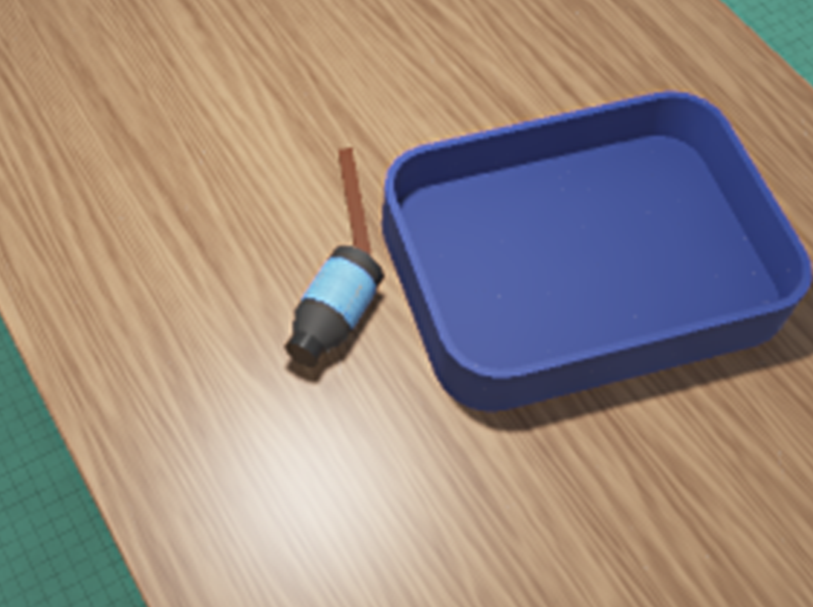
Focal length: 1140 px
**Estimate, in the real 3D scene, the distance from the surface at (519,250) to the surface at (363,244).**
13.2 cm

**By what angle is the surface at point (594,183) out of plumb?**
90°

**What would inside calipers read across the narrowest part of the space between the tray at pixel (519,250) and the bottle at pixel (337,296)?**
1.6 cm

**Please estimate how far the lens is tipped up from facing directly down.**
31°

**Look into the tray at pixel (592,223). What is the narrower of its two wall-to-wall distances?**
21.3 cm

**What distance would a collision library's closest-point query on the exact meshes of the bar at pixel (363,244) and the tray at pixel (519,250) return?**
1.3 cm

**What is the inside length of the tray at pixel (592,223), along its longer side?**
28.9 cm

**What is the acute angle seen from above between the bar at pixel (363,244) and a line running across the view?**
80°

